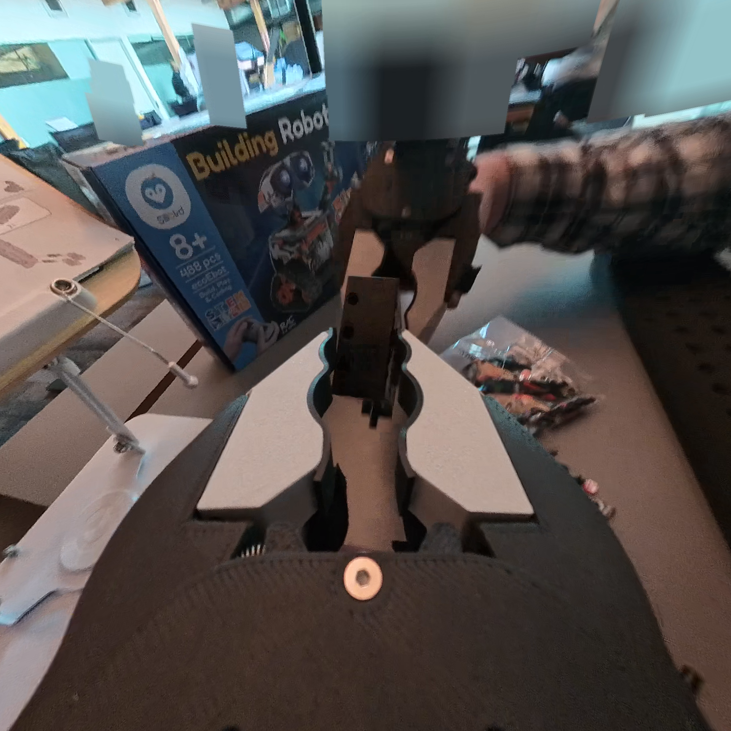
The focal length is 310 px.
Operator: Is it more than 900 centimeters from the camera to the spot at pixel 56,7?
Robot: No
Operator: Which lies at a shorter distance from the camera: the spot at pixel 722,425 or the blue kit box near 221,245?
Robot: The spot at pixel 722,425, by the look of it.
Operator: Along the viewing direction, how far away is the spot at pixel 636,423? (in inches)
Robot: 9.1 inches, roughly.
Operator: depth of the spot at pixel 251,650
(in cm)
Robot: Somewhere near 4.2 centimeters.
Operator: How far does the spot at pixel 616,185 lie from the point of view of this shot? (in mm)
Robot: Estimated at 258 millimeters.
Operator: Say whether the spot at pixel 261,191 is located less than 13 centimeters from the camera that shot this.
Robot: No
